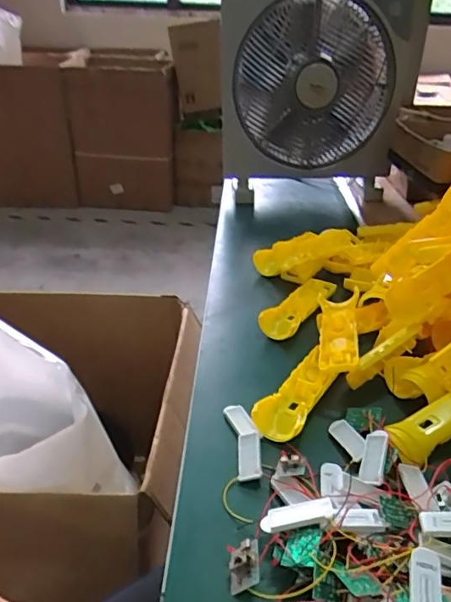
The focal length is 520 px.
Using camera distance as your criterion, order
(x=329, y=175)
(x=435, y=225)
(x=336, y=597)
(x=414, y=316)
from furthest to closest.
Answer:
(x=329, y=175) > (x=435, y=225) > (x=414, y=316) > (x=336, y=597)

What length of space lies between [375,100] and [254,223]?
0.350 metres

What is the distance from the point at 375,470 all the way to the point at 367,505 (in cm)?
4.2

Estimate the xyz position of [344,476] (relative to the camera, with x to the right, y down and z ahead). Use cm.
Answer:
(10.3, 15.2, 43.8)

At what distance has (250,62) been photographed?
3.500 ft

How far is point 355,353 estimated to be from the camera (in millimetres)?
562

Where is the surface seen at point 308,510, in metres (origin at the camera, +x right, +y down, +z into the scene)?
(0.066, 0.167, 0.402)

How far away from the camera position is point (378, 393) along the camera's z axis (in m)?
0.581

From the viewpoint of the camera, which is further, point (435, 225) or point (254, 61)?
point (254, 61)

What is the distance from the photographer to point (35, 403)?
3.425ft

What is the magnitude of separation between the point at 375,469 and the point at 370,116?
0.860 metres

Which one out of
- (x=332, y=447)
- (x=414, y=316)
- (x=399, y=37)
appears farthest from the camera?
(x=399, y=37)

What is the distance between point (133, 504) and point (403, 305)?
45.4cm

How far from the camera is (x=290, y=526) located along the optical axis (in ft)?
1.297

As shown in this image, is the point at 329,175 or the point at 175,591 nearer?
the point at 175,591

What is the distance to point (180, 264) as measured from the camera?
2697 mm

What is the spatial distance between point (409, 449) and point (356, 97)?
2.717ft

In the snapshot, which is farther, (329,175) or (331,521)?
(329,175)

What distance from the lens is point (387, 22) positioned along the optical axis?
1.030m

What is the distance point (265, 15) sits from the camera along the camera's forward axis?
106.0 cm

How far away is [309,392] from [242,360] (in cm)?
11.8

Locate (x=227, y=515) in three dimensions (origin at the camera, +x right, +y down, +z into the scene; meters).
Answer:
(0.002, 0.183, 0.432)

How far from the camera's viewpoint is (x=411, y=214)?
1096 mm
